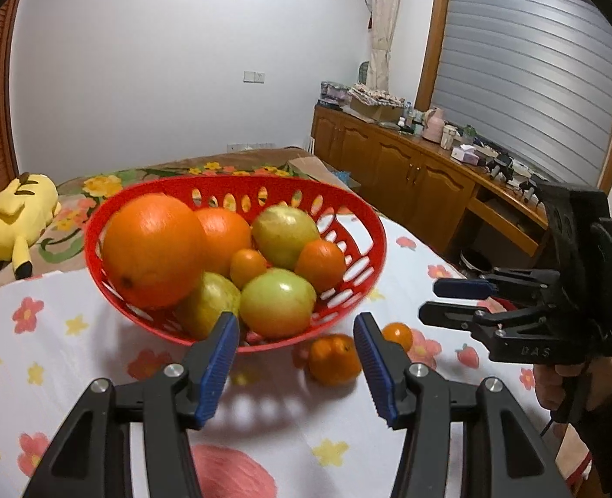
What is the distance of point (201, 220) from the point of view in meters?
0.231

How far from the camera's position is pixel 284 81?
1854mm

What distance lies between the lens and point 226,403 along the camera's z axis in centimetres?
17.6

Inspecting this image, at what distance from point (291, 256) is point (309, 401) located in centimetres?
12.9

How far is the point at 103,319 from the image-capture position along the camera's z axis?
0.665ft

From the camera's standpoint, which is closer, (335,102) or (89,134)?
(89,134)

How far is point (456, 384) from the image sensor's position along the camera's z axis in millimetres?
71

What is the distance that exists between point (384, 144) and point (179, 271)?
5.601 feet

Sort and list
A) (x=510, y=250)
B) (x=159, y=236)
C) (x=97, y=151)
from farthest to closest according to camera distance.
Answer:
(x=97, y=151)
(x=510, y=250)
(x=159, y=236)

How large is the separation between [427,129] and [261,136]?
4.335 feet

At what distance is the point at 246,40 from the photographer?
1.488 meters

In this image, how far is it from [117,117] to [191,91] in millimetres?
577

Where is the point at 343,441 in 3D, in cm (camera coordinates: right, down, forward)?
(3.0, 14.8, 16.5)

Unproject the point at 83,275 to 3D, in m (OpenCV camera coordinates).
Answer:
(-0.265, 0.032, 0.235)

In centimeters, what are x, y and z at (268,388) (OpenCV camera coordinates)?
(-3.0, 11.4, 19.5)

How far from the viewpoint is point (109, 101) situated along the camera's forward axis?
1251mm

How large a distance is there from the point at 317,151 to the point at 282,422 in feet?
7.536

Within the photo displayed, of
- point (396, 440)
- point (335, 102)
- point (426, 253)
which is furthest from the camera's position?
point (335, 102)

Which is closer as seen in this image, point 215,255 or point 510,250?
point 215,255

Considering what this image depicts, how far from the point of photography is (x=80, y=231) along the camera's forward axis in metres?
0.666

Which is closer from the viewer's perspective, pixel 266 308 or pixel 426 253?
pixel 266 308

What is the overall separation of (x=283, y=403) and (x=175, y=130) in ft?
6.689

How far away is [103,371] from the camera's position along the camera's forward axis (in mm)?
163
